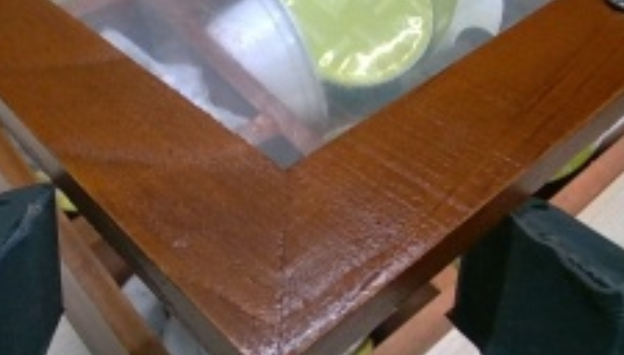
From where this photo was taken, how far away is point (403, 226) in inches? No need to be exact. Around 3 inches.
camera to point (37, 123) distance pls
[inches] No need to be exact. Maybe 4 inches.
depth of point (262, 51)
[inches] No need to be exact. It's about 7 inches away.
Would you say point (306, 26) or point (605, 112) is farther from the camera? Point (306, 26) lies farther out.
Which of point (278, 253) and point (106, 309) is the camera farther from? Point (106, 309), I'd say.
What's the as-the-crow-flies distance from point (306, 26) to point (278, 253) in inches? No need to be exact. Roughly 5 inches in a straight line.
